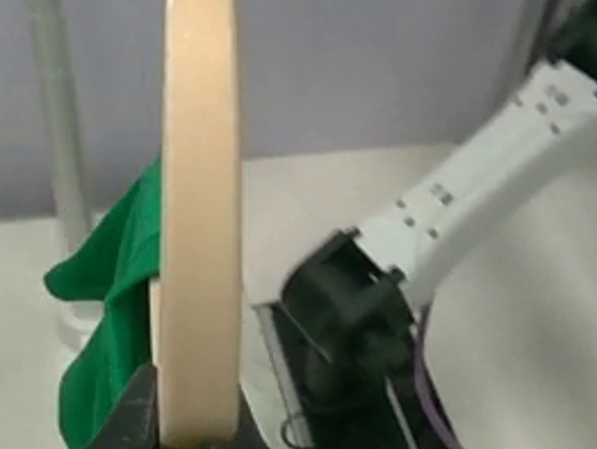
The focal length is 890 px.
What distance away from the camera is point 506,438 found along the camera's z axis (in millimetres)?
705

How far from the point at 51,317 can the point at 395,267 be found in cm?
31.5

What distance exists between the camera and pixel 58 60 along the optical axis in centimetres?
56.0

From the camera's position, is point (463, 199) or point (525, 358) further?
point (525, 358)

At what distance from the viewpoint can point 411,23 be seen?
862 mm

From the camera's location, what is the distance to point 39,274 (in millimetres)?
783

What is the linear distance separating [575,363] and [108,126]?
475 millimetres

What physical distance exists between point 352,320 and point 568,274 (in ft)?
1.124

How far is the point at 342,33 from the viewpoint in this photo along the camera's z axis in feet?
2.779

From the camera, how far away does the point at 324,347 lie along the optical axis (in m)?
0.609

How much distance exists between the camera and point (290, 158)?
0.926m

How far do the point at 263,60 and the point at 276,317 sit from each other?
0.804ft

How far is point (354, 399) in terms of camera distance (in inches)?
26.65

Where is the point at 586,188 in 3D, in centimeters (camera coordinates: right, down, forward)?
(30.0, -3.7, 96.0)

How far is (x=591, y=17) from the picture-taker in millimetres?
631

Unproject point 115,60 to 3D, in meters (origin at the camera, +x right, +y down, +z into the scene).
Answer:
(-0.167, -0.148, 0.802)

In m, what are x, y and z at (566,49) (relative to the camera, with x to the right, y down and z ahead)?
(0.184, -0.120, 0.637)

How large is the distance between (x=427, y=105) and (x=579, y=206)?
187 mm

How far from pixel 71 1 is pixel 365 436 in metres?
0.436
